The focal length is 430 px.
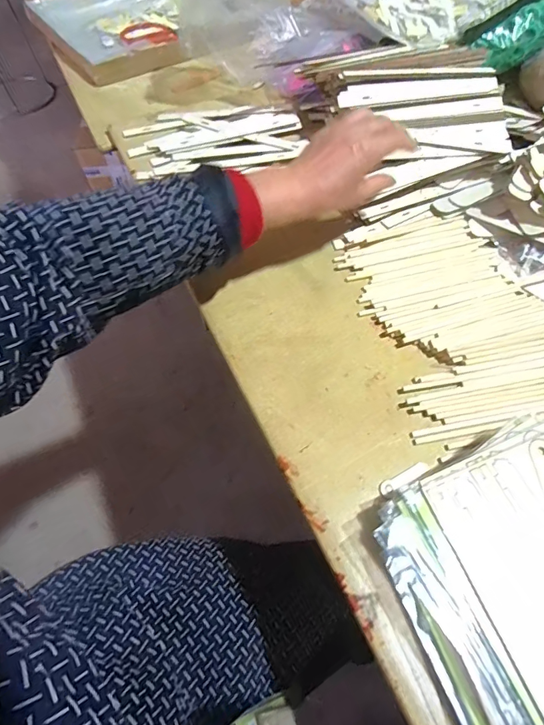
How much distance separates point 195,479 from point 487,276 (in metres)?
0.846

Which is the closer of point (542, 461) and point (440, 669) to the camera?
point (440, 669)

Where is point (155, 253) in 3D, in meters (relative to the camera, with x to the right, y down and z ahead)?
(-0.090, -0.086, 0.336)

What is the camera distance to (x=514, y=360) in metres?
0.401

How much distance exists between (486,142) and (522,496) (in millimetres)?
406

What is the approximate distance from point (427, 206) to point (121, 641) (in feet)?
1.769

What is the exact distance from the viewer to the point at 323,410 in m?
0.391

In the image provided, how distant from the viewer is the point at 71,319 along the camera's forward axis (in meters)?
0.313

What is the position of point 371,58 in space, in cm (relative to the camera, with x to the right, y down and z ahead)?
(13.1, -40.4, 52.6)

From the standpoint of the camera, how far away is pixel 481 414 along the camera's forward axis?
0.380 meters

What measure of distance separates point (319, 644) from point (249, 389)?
282 millimetres

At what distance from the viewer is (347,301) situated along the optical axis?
45.1 centimetres

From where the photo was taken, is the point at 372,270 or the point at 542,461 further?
the point at 372,270

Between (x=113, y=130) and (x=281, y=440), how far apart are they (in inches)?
20.45

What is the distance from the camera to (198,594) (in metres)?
0.461

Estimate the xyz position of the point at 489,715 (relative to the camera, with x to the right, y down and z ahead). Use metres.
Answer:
(0.125, 0.200, 0.265)

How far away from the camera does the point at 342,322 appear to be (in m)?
0.439

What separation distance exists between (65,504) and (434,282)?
3.200 feet

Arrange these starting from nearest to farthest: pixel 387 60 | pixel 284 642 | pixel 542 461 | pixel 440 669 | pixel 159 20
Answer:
pixel 440 669 → pixel 542 461 → pixel 284 642 → pixel 387 60 → pixel 159 20

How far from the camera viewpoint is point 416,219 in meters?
0.495

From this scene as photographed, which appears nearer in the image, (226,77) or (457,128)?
(457,128)

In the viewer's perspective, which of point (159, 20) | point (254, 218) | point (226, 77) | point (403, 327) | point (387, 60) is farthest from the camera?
point (159, 20)

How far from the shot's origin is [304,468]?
1.199 ft
